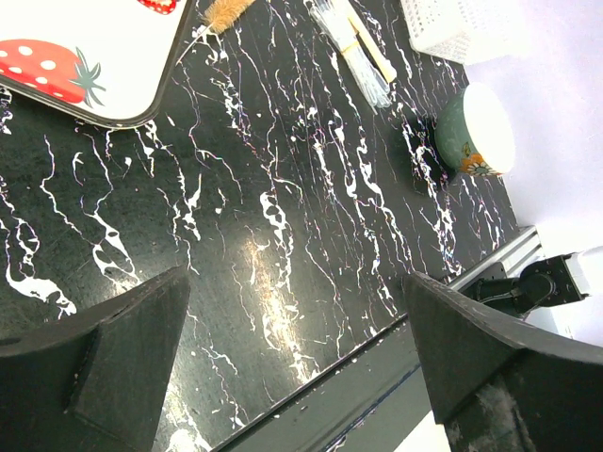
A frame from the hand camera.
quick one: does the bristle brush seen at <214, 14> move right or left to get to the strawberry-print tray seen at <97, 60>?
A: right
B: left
B
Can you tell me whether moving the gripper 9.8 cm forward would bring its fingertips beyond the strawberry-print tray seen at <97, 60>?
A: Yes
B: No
B
